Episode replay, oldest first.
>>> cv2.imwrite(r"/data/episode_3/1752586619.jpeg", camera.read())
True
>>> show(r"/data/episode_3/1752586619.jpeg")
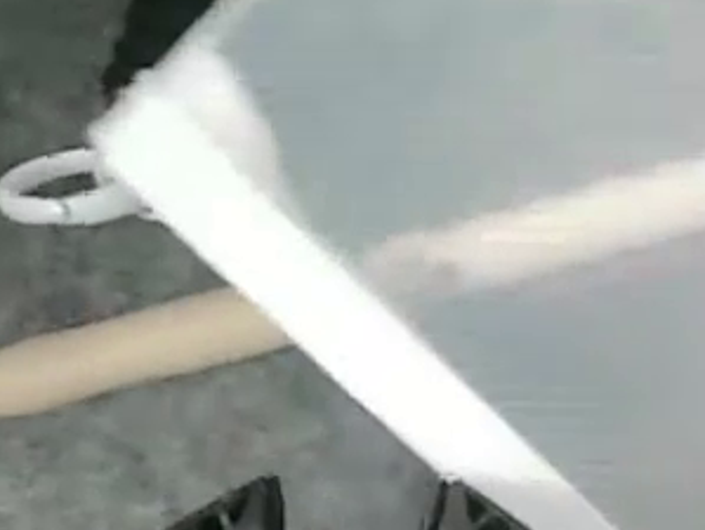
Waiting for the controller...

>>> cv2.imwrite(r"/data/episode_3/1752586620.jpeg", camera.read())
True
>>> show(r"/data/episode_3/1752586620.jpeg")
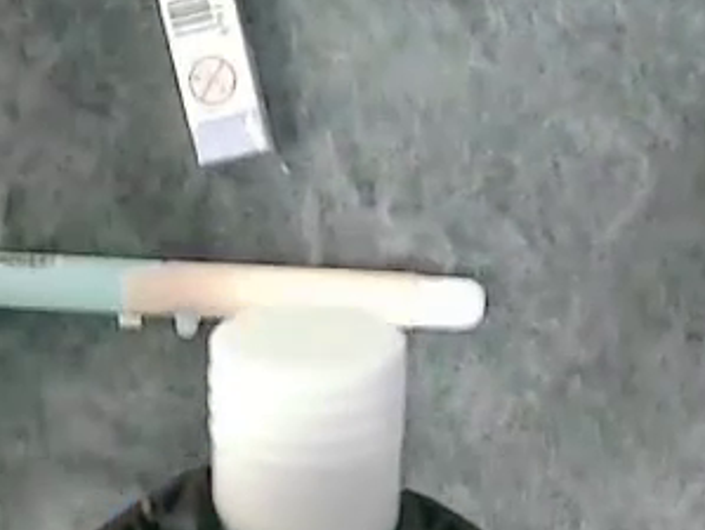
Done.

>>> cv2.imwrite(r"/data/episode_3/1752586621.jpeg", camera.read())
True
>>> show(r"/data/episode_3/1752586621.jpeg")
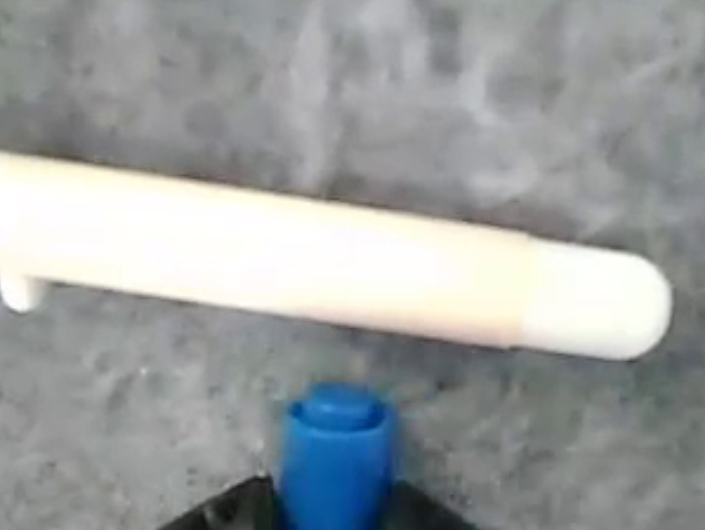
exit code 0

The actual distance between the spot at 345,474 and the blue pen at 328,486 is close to 0.2 cm.
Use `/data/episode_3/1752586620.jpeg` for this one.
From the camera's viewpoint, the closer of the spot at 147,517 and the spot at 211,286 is the spot at 147,517.
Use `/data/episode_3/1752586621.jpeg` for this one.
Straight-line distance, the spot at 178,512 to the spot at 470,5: 6.7 cm.
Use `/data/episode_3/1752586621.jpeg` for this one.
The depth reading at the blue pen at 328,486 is 11.6 cm.
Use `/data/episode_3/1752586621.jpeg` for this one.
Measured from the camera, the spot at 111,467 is 12.5 cm away.
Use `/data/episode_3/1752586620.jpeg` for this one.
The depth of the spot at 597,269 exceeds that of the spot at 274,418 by 13.0 cm.
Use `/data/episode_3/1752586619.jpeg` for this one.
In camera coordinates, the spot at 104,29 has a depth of 15.6 cm.
